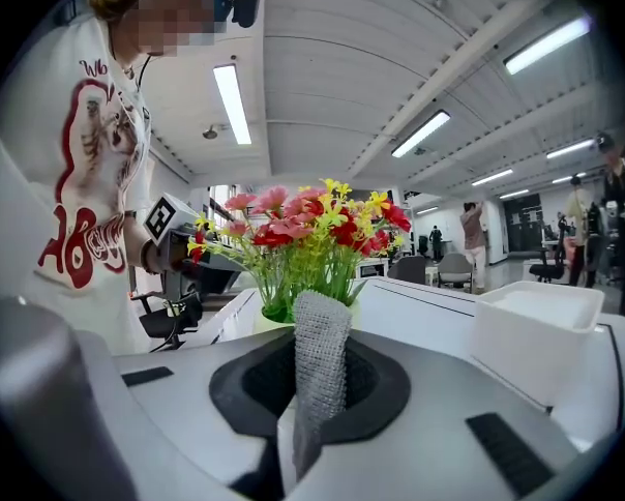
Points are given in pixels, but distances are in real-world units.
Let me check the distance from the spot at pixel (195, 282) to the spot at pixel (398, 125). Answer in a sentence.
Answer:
The distance is about 9.7 feet.
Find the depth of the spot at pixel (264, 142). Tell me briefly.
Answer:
7.1 feet from the camera.
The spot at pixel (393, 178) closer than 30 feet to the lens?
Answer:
Yes.
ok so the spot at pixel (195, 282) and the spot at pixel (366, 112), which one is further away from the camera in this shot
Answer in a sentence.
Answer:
The spot at pixel (366, 112) is the more distant one.
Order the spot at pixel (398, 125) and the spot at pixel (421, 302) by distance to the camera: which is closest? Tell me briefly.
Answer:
Looks like the spot at pixel (421, 302).
